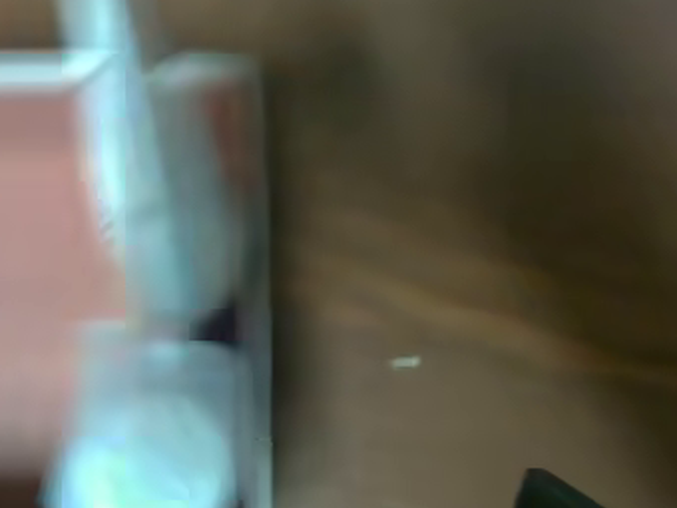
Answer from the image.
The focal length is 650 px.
Q: What is the depth value of point (16, 226) (inches)?
A: The camera is 11.8 inches from point (16, 226).
Q: What is the depth value of point (415, 425) (inches)?
A: The camera is 12.4 inches from point (415, 425).
Q: What is the depth value of point (190, 365) (inches)?
A: The camera is 7.9 inches from point (190, 365).
Q: What is the depth value of point (437, 216) (inches)?
A: The camera is 13.3 inches from point (437, 216).
Q: What is the depth value of point (431, 303) (inches)?
A: The camera is 12.9 inches from point (431, 303).
Q: What is the depth value of point (220, 120) (inches)?
A: The camera is 9.3 inches from point (220, 120).
Q: Report the point-to-point distance between point (415, 425) and point (375, 261). Report lengths in inches.
A: approx 3.2 inches
